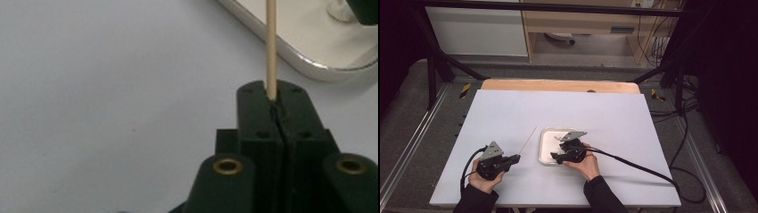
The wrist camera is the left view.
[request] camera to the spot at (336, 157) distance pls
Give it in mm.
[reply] ~69 mm
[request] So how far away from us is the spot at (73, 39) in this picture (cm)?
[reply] ~19.9 cm
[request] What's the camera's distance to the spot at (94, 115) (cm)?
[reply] ~17.2 cm
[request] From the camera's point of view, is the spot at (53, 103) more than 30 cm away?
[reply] no
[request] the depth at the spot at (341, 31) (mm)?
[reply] ~202 mm
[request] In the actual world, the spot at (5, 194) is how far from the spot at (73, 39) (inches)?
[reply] ~3.4 in
